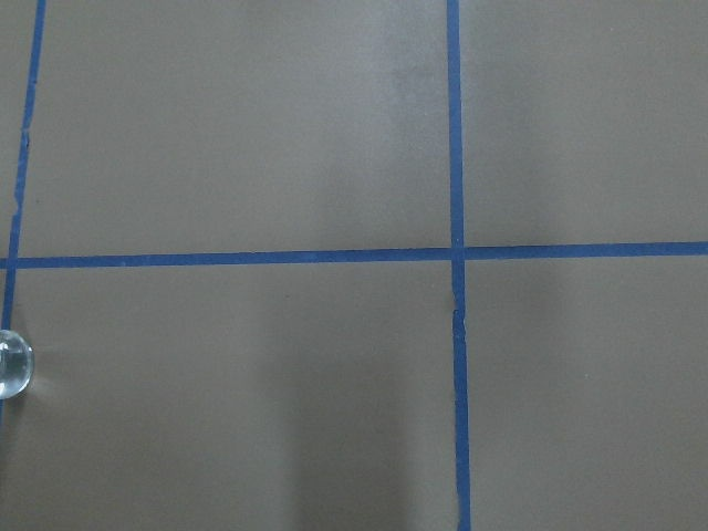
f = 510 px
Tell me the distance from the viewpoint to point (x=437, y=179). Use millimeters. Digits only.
420
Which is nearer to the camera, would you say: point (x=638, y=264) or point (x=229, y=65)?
point (x=638, y=264)
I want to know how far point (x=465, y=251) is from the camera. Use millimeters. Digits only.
408
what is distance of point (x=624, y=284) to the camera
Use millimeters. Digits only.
388
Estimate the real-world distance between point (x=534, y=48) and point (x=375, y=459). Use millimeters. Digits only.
357
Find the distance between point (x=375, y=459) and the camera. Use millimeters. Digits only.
396
